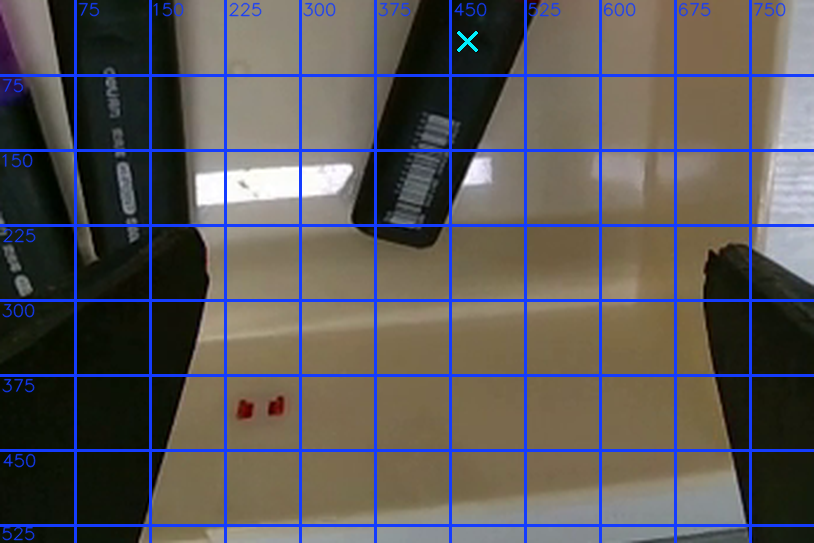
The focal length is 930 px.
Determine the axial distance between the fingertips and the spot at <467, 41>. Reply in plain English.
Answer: The approach depth from the fingertips to the spot at <467, 41> is about 3.1 inches.
